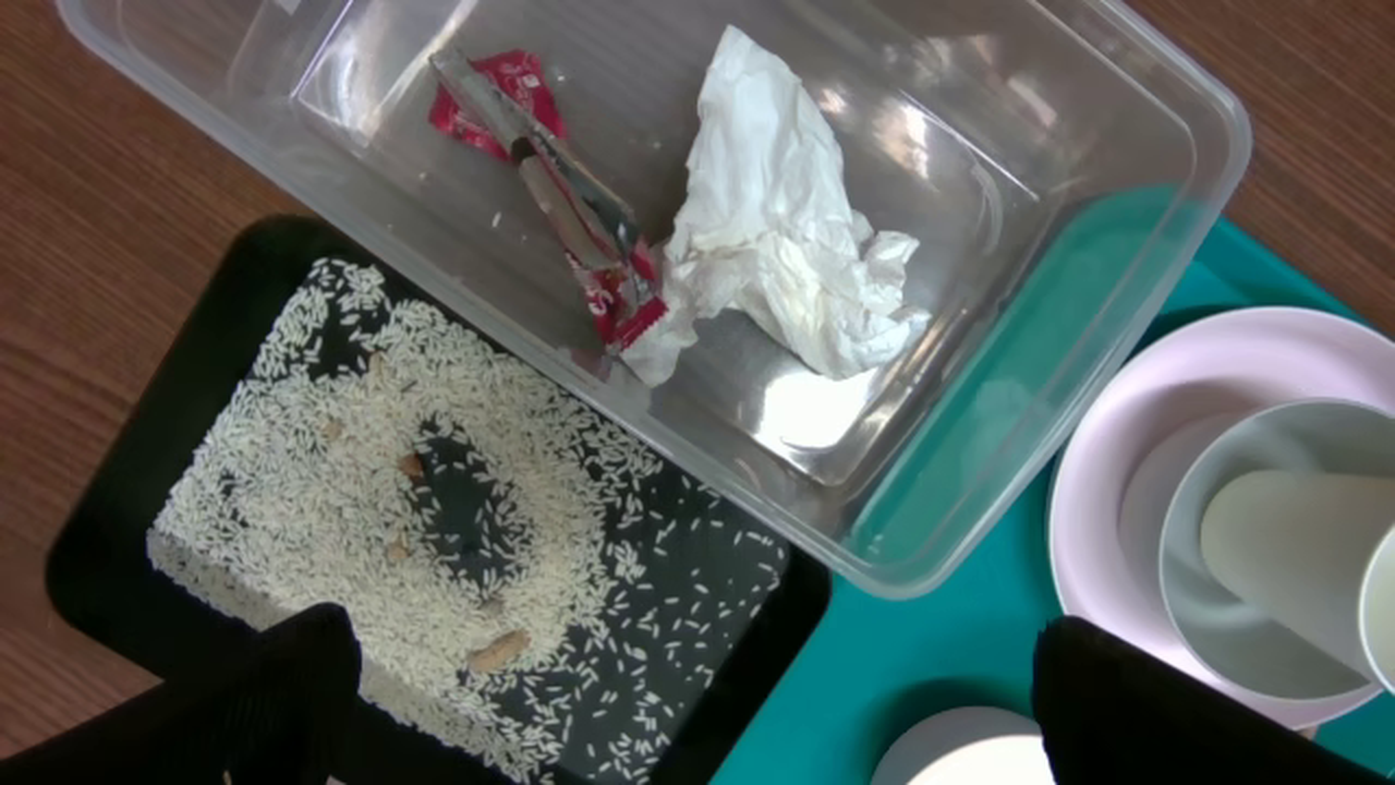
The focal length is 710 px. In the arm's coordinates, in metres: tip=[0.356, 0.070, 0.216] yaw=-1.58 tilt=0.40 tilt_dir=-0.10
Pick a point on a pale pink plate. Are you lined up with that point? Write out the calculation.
Pale pink plate: at (1256, 358)
Going straight down, the gripper lands at: (681, 482)
Error right in the image ~ 0.255 m
Error up in the image ~ 0.041 m
Image right, in the arm's axes = (cos(yaw), sin(yaw)) = (cos(-1.58), sin(-1.58)) = (-0.009, -1.000)
Image up, in the arm's axes = (-sin(yaw), cos(yaw)) = (1.000, -0.009)
Move = error right * image right + error up * image up = 0.255 * (-0.009, -1.000) + 0.041 * (1.000, -0.009) = (0.039, -0.255) m
Goal = tip + move = (0.356, 0.070) + (0.039, -0.255) = (0.395, -0.185) m
Distance to move = sqrt(0.039**2 + (-0.255)**2) = 0.258 m
Lined up (within 0.02 m)? 0.258 >= 0.02, so no
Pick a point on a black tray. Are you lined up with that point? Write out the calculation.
Black tray: at (118, 600)
Going straight down, the gripper lands at: (681, 482)
Error right in the image ~ -0.249 m
Error up in the image ~ -0.073 m
Image right, in the arm's axes = (cos(yaw), sin(yaw)) = (cos(-1.58), sin(-1.58)) = (-0.009, -1.000)
Image up, in the arm's axes = (-sin(yaw), cos(yaw)) = (1.000, -0.009)
Move = error right * image right + error up * image up = -0.249 * (-0.009, -1.000) + (-0.073) * (1.000, -0.009) = (-0.071, 0.250) m
Goal = tip + move = (0.356, 0.070) + (-0.071, 0.250) = (0.285, 0.320) m
Distance to move = sqrt((-0.071)**2 + 0.250**2) = 0.260 m
Lined up (within 0.02 m)? 0.260 >= 0.02, so no
